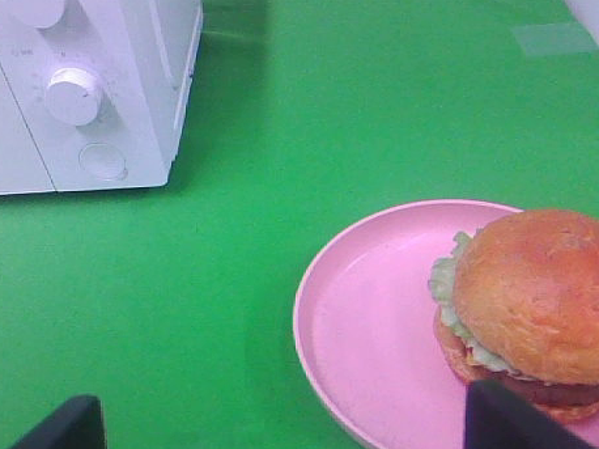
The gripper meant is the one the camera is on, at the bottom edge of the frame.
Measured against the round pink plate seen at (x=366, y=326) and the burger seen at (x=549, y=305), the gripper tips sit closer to the burger.
